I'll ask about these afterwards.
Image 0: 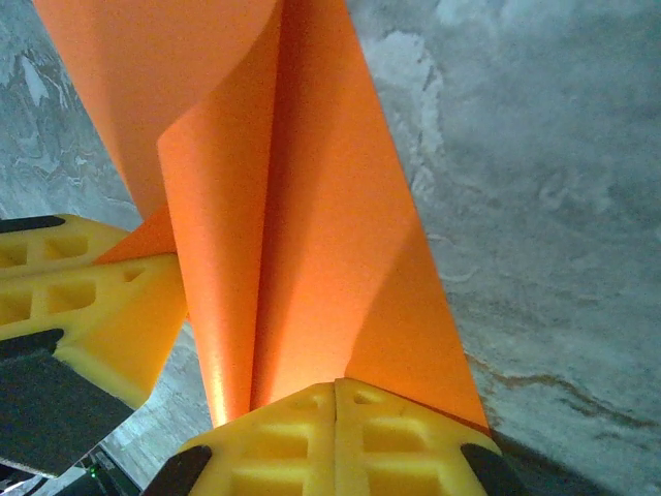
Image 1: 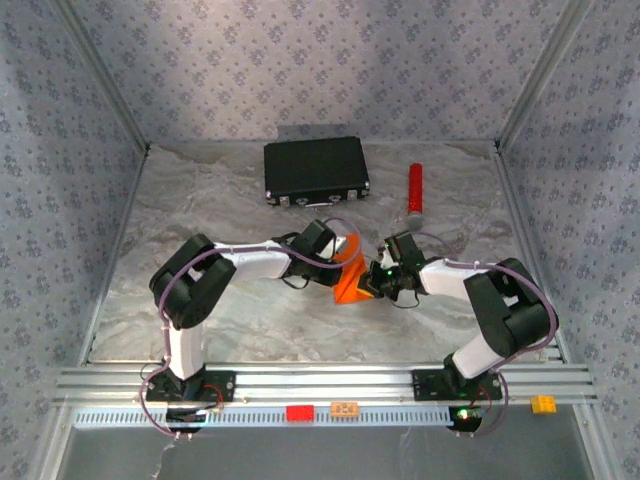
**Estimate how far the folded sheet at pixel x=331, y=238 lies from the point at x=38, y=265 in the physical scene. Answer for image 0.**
79 mm

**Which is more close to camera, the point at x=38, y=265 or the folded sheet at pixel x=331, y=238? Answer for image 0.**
The folded sheet at pixel x=331, y=238

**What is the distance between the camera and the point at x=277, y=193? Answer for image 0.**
81 mm

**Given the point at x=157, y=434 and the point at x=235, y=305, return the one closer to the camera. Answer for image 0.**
The point at x=235, y=305

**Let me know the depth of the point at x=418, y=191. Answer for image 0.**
61 mm

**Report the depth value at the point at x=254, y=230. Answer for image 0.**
83 mm

